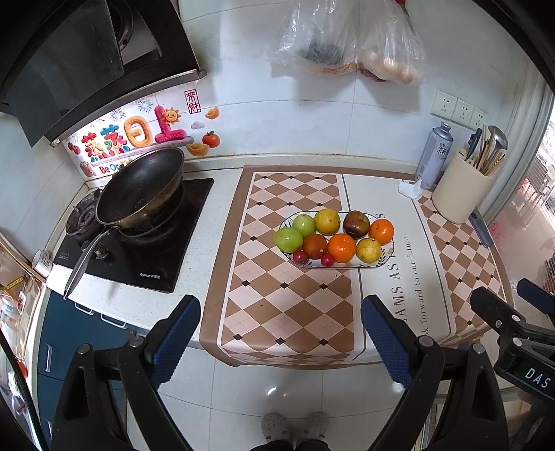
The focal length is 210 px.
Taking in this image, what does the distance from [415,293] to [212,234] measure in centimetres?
52.6

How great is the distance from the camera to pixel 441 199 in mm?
518

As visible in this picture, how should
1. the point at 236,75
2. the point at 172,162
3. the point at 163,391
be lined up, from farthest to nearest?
the point at 163,391 > the point at 172,162 > the point at 236,75

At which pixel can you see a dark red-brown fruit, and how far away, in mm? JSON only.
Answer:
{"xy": [356, 224], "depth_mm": 457}

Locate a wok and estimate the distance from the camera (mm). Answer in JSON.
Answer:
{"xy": [141, 187], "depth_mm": 571}

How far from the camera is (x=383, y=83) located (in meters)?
0.42

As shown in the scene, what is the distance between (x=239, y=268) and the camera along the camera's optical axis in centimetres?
47.6

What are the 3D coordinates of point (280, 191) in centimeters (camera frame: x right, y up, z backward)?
(0.4, 13.3, -62.1)

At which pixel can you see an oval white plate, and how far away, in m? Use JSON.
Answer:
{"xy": [350, 266], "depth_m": 0.431}

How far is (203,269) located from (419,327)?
0.52m

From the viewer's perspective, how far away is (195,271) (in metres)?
0.48

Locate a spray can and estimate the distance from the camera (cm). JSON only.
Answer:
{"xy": [434, 156], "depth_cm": 50.9}

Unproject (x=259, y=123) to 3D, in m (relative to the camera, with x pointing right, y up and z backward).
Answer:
(-0.059, 0.344, -0.583)

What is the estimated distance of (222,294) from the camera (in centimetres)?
44.0

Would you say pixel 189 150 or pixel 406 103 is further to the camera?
pixel 189 150

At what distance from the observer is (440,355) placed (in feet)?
0.18

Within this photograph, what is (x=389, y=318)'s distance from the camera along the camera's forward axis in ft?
0.28

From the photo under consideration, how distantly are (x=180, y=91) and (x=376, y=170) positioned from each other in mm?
696

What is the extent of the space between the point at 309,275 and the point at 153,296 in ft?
1.25

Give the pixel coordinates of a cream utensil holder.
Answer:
(460, 187)

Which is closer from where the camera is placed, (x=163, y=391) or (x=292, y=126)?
(x=292, y=126)

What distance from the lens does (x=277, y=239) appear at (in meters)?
0.44
